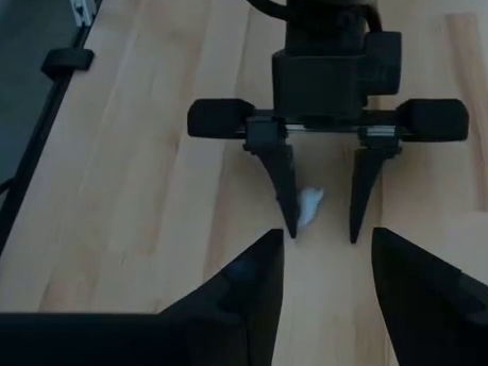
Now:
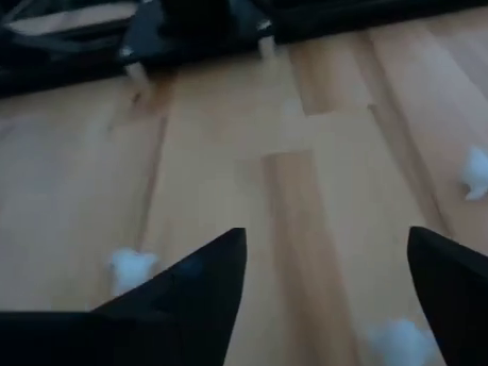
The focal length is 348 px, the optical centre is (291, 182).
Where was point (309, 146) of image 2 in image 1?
[476, 11]
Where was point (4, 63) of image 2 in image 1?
out of view
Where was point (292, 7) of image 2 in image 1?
out of view
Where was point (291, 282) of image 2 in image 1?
[462, 81]
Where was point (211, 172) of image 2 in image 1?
[412, 20]
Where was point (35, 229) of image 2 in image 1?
hidden
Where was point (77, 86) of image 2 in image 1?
out of view
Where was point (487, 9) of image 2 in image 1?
out of view
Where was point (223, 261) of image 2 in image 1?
on the gripper
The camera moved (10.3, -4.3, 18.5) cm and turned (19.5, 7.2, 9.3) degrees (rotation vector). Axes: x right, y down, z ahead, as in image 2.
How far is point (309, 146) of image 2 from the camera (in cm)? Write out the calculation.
In image 1: (476, 11)
Lens distortion: small
With the camera's turn undone = (476, 11) rotated by (-19.5, -7.2, -9.3) degrees = (391, 126)
Disparity in x = 391 − 309 = 82 px
Pixels from centre = 391 − 291 = 100 px
Depth = (focal length × move right − pixels from centre × move ahead) ÷ disparity = (348 × 10.3 − 100 × 18.5) ÷ 82 = (3584.4 − 1850) ÷ 82 = 1734.4 ÷ 82 = 21.2 cm
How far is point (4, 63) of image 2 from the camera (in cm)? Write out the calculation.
In image 1: out of view, so can't triangulate
Estimated depth ≈ 27.8 cm
